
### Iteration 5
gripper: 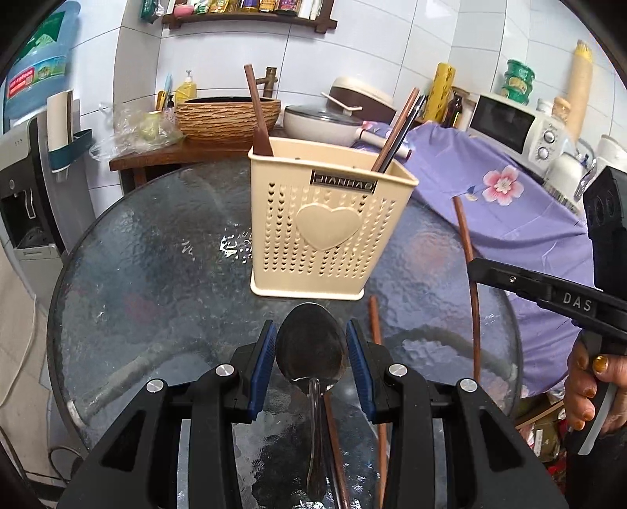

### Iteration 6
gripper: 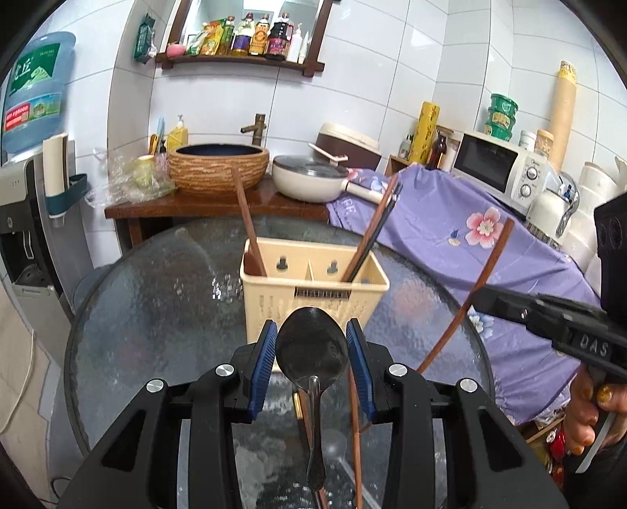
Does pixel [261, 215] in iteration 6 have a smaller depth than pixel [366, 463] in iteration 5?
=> No.
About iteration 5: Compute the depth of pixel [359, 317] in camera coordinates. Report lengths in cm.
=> 26.7 cm.
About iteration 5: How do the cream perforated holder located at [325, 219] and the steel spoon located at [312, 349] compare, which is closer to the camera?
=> The steel spoon.
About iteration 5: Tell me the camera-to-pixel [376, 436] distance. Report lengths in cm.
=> 16.6 cm.
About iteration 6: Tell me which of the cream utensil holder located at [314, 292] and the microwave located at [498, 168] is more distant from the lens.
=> The microwave.
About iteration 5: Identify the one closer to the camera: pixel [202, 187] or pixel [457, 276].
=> Pixel [457, 276].
